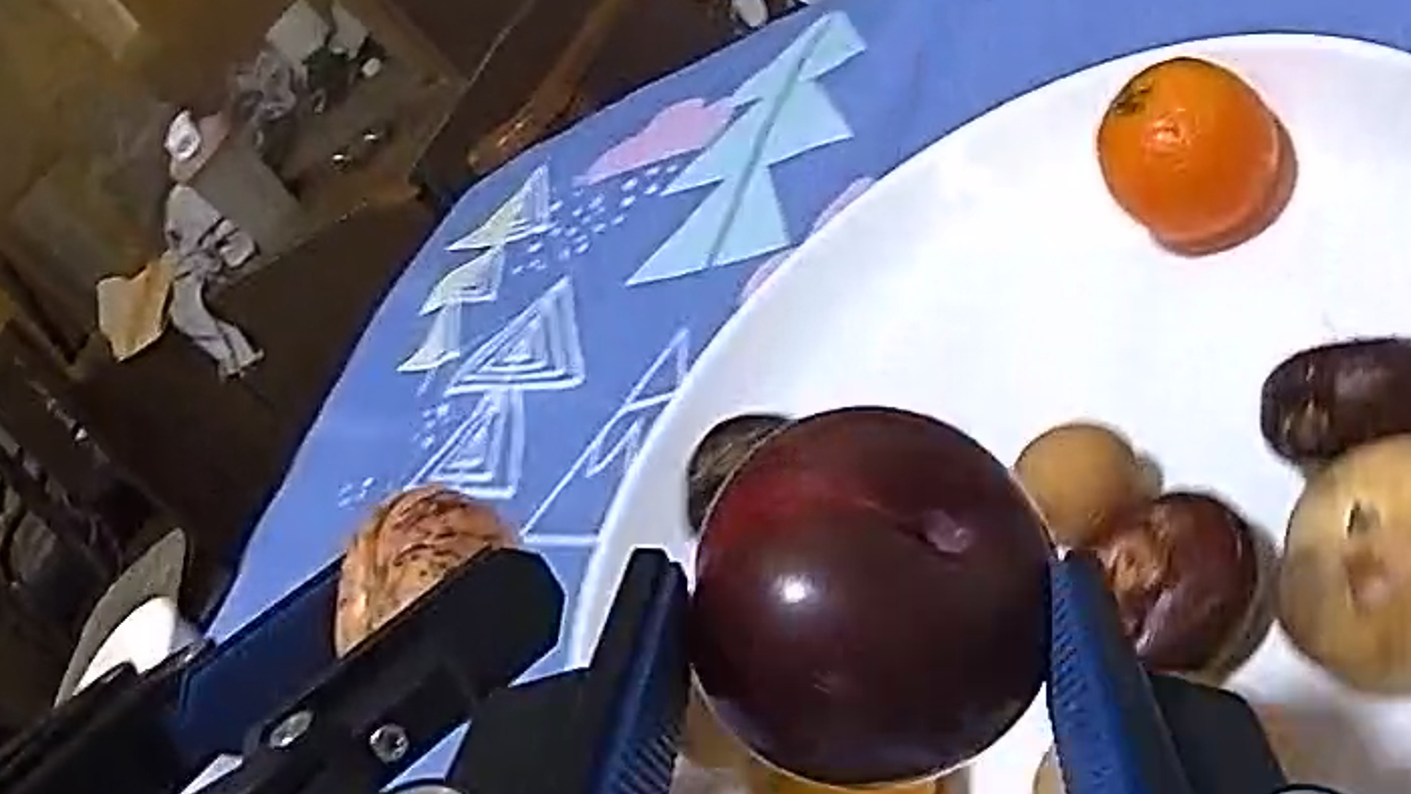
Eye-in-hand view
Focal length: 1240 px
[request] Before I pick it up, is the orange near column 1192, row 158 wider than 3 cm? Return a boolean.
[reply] true
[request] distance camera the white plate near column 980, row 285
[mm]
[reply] about 350 mm
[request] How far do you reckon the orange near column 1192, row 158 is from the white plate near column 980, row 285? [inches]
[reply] about 3.2 in
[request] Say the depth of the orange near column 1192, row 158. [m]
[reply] about 0.291 m
